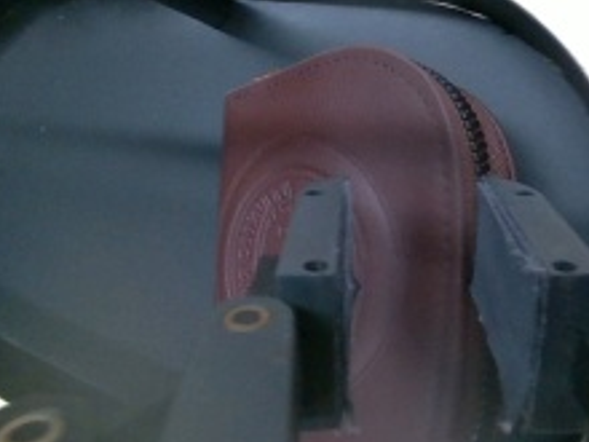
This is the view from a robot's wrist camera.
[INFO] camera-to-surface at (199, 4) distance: 18.8 cm
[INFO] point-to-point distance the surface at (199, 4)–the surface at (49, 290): 12.7 cm
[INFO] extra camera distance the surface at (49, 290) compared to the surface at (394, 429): 12.7 cm
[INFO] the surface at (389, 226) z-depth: 11.8 cm
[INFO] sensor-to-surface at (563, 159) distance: 13.9 cm
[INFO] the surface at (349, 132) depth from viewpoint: 12.8 cm
